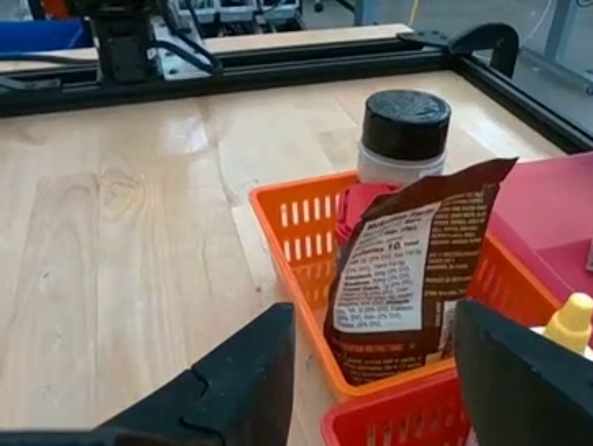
From this vantage point, how far off is pixel (66,369)? [centimetres]
=> 28.1 centimetres
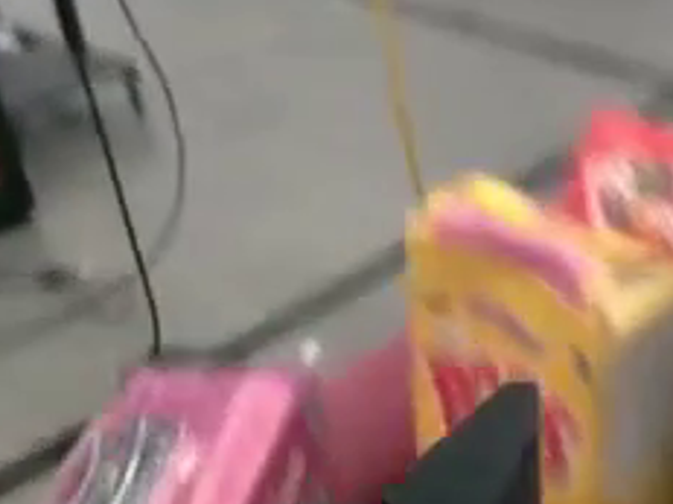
From this vantage point, how far off is pixel (327,97)? [centimetres]
=> 279.8 centimetres
